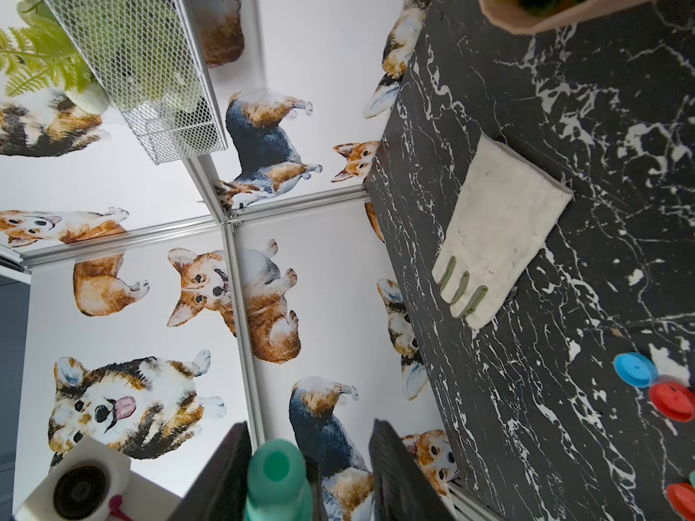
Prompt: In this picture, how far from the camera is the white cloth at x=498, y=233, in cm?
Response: 40.2 centimeters

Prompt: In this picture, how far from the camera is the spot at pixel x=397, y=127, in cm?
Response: 63.2 centimeters

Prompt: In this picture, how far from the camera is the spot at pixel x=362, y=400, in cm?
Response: 70.6 centimeters

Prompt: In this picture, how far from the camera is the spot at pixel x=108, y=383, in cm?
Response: 60.1 centimeters

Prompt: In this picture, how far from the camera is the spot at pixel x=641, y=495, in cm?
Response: 30.3 centimeters

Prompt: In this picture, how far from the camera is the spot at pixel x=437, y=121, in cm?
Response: 49.6 centimeters

